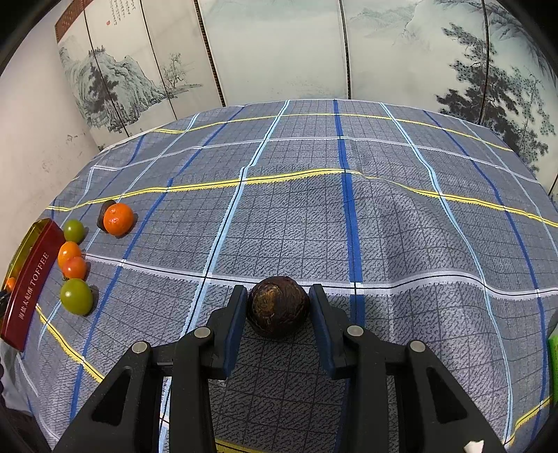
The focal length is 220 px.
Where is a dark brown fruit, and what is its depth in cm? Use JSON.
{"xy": [278, 307], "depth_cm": 10.1}
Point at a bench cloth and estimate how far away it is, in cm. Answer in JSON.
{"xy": [384, 227], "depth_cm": 14.3}
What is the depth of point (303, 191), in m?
0.190
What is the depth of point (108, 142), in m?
1.199
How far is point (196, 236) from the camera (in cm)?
17.7
